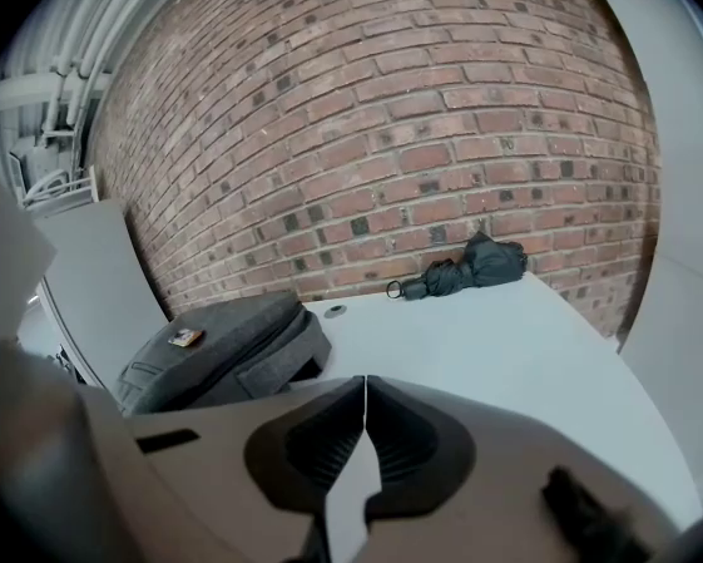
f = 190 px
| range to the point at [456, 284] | 13.8 inches |
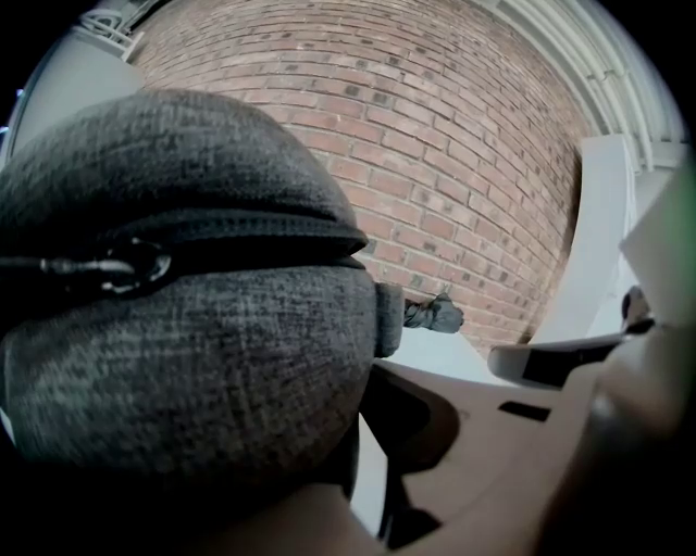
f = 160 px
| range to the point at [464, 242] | 17.3 inches |
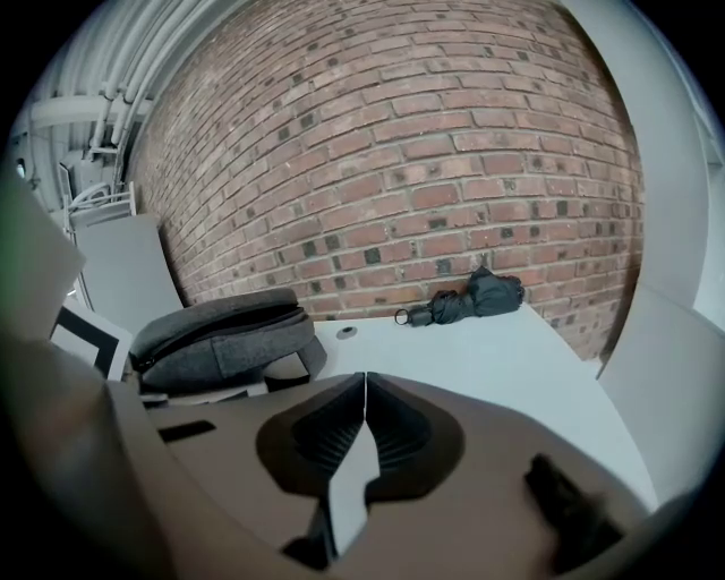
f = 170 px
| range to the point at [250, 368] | 5.7 inches |
